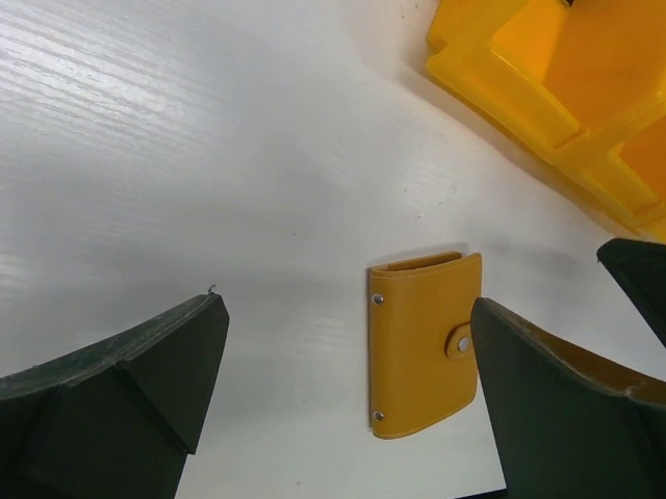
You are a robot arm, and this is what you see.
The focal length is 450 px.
The range from the camera to the tan wallet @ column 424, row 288 is 25.3 centimetres.
Horizontally, the tan wallet is offset from the gripper to the right.
